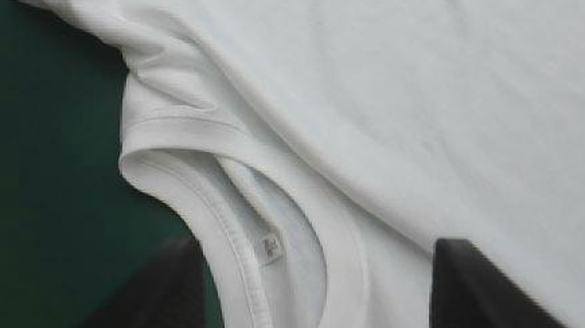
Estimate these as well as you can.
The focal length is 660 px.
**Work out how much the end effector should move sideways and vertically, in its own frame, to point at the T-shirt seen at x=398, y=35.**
Right by 5.9 cm / down by 4.0 cm.

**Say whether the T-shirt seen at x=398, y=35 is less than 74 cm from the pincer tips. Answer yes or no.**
Yes.

